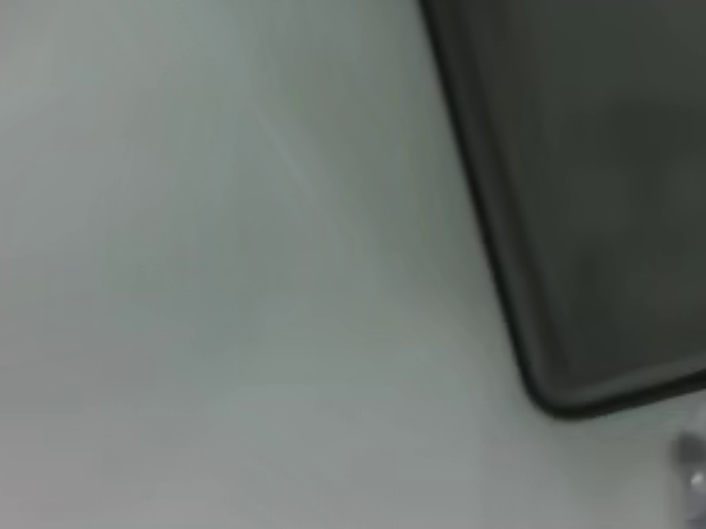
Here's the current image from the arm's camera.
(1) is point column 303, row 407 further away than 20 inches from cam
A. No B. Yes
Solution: A. No
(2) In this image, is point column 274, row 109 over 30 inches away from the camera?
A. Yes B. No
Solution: B. No
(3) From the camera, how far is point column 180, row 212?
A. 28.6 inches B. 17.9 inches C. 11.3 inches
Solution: C. 11.3 inches
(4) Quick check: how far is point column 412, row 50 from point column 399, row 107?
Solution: 0.5 inches
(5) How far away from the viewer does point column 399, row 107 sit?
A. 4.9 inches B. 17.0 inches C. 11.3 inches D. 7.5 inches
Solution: C. 11.3 inches
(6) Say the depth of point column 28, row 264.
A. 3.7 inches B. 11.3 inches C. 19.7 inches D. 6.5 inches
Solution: B. 11.3 inches
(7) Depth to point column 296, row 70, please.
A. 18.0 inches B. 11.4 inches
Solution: B. 11.4 inches
